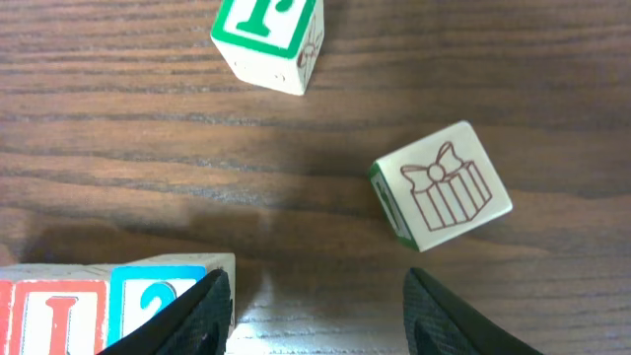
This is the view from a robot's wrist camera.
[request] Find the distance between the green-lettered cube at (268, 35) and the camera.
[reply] 4.0 in
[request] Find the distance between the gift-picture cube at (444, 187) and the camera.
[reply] 3.6 in
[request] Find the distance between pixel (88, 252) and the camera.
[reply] 5.0 in
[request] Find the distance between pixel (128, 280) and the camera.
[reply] 3.7 in
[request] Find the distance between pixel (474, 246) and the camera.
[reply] 4.7 in
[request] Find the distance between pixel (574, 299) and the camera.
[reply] 4.5 in
